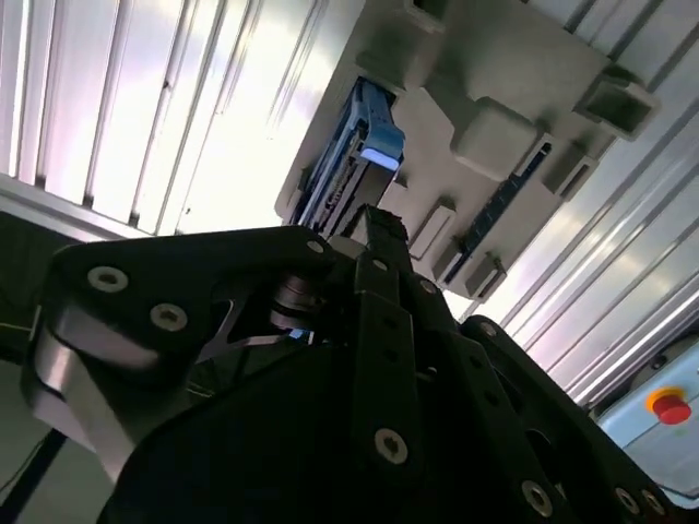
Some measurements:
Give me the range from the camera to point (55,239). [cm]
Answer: 133.3cm
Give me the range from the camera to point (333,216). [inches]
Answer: 8.0in
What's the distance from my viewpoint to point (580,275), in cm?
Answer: 40.2cm
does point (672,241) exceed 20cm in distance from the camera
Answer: yes
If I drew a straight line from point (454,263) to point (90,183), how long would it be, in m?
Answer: 0.316m
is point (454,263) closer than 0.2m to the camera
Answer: no
